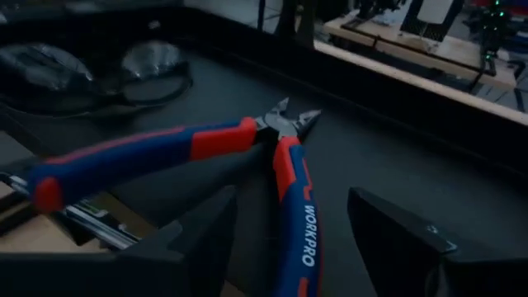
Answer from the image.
<question>How much lateral travel brings the tool tip in line with the pliers, in cm? Round it. Tell me briefly.</question>
<answer>About 8 centimeters left, I think.</answer>
<question>So how far away from us is the pliers in this picture, in cm? Round it. Tell me briefly.</question>
<answer>10 centimeters, roughly.</answer>
<question>Determine the vertical component, in the gripper camera image, of the pliers's offset from the gripper's pointing line. [cm] Round it. Tell me briefly.</question>
<answer>Just 1 centimeter up.</answer>
